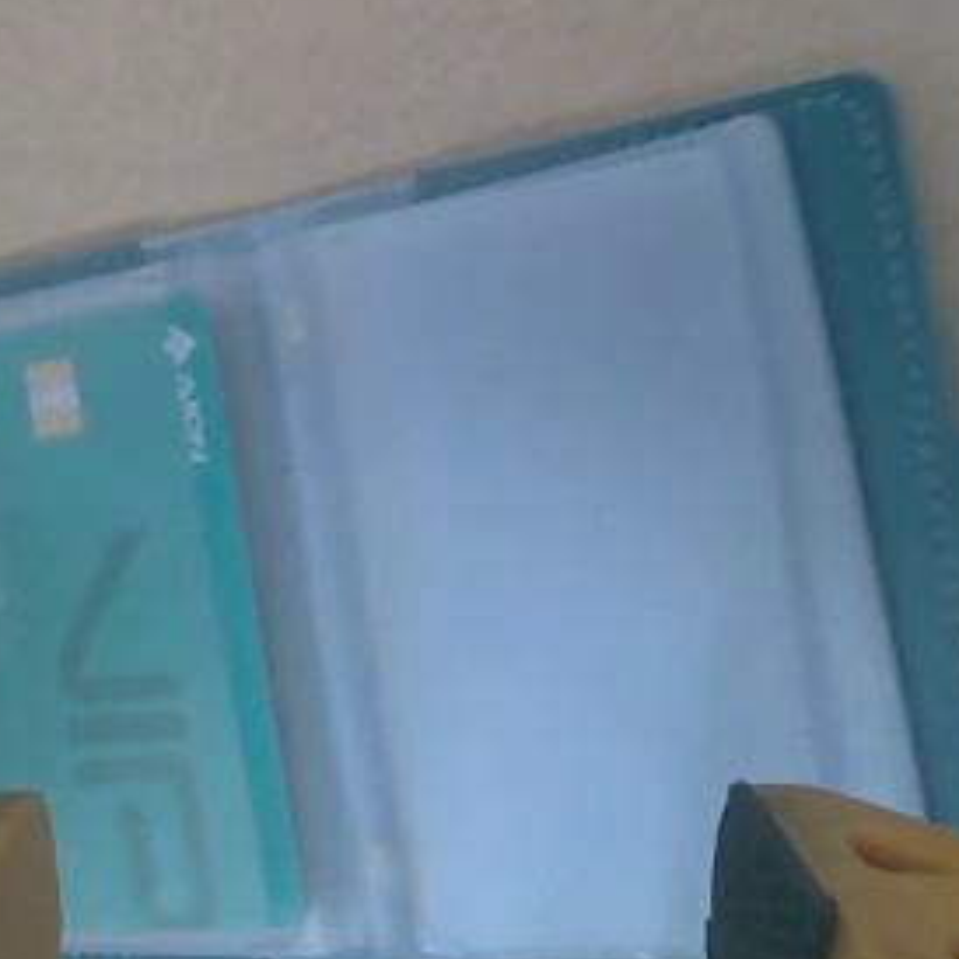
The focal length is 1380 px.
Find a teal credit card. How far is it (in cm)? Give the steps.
Pixel: (68, 467)
Endpoints: (42, 322), (141, 937)
Size in the image = √((141 - 42)² + (937 - 322)²) = 623 px
True size ≈ 8.9 cm
Distance = focal length × true size / size in the image = 1380 × 8.9 / 623 = 19.7 cm
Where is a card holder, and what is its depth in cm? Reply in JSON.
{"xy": [386, 540], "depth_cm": 17.8}
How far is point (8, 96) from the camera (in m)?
0.209
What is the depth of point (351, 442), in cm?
17.9
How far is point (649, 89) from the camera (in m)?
0.169
